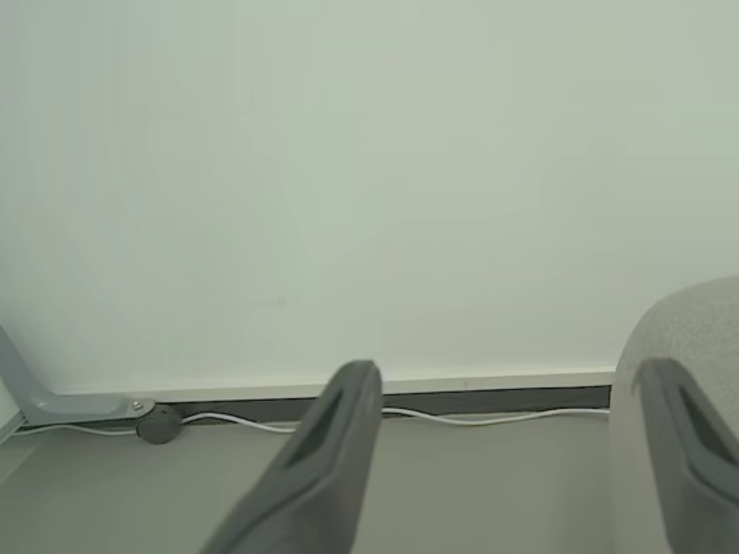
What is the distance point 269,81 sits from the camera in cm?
79.6

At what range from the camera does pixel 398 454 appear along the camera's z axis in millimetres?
889

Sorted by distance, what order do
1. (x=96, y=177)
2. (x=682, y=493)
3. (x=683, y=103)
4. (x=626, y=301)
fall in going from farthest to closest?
(x=96, y=177)
(x=626, y=301)
(x=683, y=103)
(x=682, y=493)

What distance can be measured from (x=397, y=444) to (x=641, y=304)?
383 millimetres

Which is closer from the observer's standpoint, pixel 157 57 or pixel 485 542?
pixel 485 542

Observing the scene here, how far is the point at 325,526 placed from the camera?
0.275ft

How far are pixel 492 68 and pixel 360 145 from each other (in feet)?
0.59

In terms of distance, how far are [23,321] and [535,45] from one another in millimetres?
820

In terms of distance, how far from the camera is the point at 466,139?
765 mm

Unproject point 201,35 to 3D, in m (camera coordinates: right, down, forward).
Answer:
(-0.180, -0.267, 0.792)

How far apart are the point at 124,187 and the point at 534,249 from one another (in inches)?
20.66

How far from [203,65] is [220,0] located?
2.99 inches

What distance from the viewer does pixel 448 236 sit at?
2.715 feet

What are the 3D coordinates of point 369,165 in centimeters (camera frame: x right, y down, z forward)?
(0.4, -13.2, 81.2)

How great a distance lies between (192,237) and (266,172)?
0.482ft

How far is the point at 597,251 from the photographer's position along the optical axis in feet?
2.57

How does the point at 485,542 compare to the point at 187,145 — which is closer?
the point at 485,542

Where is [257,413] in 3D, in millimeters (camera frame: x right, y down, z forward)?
(-164, 208, 1028)

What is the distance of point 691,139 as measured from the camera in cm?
69.6

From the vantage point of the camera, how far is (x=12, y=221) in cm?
96.8

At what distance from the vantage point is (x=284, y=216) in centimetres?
87.2

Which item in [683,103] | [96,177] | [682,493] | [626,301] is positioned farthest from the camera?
[96,177]
